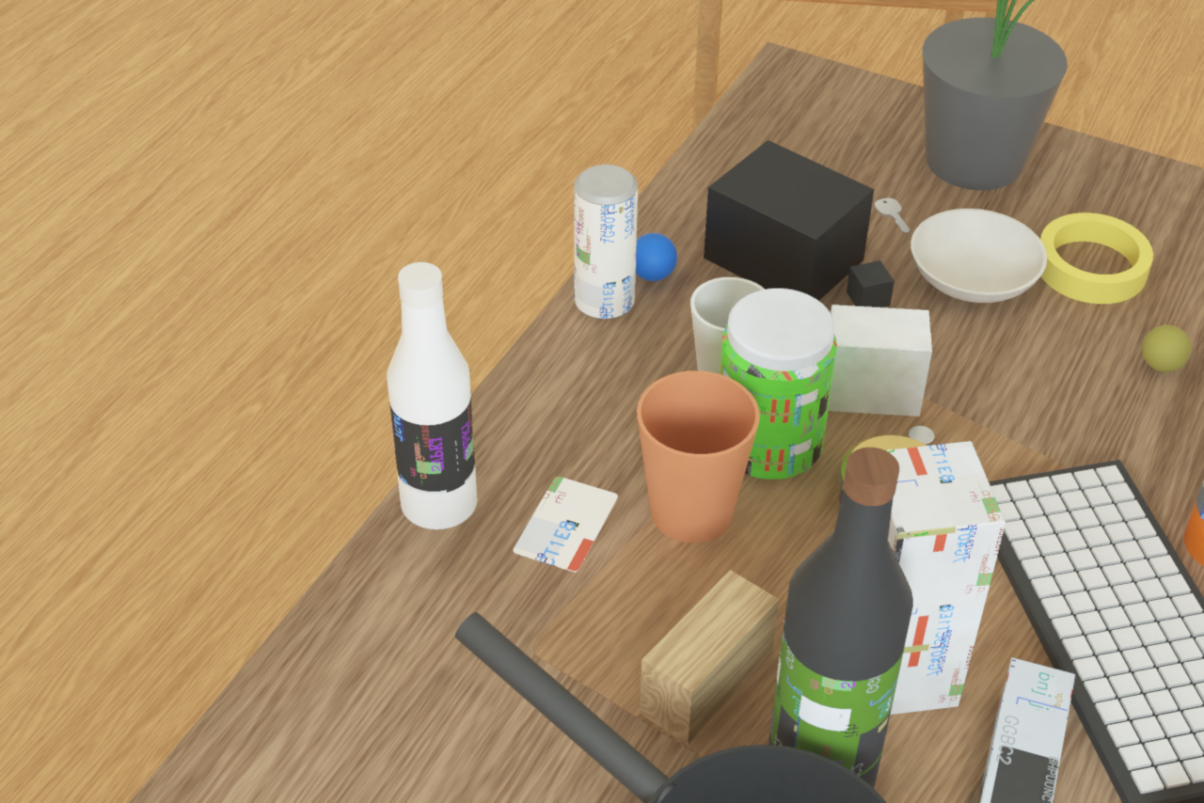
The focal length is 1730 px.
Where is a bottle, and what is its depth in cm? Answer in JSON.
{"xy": [846, 628], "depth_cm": 102.7}
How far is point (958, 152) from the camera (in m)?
1.621
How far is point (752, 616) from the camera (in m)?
1.203
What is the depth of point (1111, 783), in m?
1.181
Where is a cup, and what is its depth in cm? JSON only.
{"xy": [695, 426], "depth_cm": 133.8}
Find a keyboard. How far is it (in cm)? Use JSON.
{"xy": [1113, 621], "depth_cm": 125.8}
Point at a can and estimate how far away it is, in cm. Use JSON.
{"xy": [605, 241], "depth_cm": 144.8}
